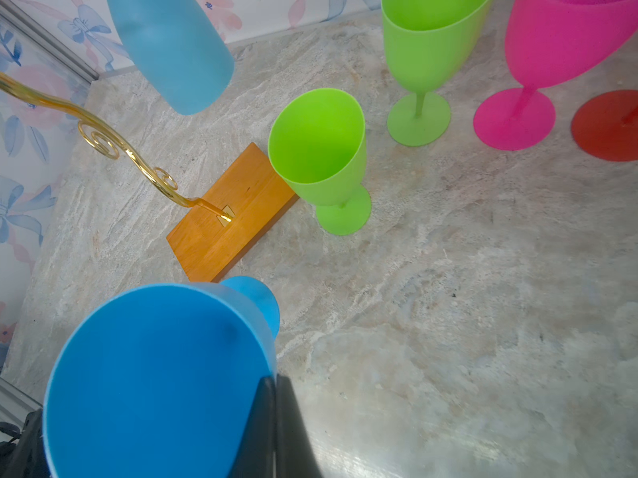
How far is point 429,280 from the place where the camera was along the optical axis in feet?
1.11

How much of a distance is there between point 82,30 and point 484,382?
36.75 inches

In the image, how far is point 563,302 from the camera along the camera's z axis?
30.8 centimetres

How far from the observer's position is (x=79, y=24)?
1.672ft

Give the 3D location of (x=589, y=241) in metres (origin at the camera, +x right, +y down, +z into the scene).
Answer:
(0.261, 0.002, 0.316)

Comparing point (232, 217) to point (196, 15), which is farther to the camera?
point (232, 217)

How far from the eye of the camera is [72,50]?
0.58 m

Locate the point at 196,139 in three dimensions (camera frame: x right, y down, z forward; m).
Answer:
(-0.237, -0.179, 0.480)

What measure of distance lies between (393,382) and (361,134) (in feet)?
0.84

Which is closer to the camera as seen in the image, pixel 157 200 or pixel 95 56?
pixel 157 200

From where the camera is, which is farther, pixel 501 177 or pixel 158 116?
pixel 158 116

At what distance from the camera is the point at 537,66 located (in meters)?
0.25

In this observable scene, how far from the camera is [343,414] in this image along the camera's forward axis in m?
0.33

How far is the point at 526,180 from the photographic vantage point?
0.34 m

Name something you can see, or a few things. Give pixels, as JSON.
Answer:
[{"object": "bright blue wine glass", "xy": [156, 381]}, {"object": "pale blue wine glass", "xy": [177, 54]}]

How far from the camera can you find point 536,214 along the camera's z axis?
331 millimetres

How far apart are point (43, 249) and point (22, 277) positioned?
0.332 feet

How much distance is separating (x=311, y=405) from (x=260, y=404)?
29.9 cm
